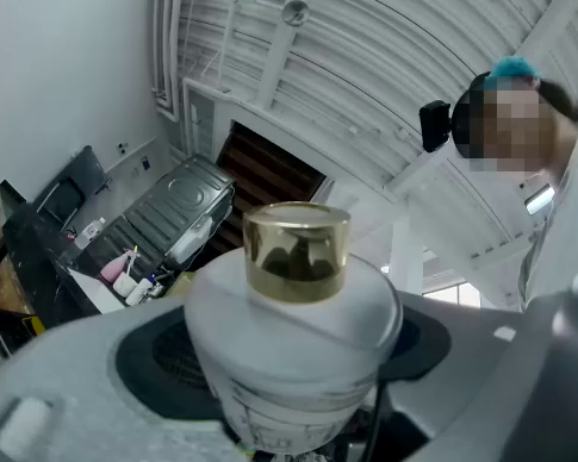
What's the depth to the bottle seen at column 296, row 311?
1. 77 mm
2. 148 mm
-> 1.
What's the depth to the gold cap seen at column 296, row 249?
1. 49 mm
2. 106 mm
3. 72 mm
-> 3.
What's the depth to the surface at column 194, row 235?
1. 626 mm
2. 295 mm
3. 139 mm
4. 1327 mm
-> 4.
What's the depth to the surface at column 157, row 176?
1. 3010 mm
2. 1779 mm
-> 1.
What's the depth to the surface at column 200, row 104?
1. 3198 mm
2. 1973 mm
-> 2.
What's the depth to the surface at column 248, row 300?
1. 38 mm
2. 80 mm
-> 2.
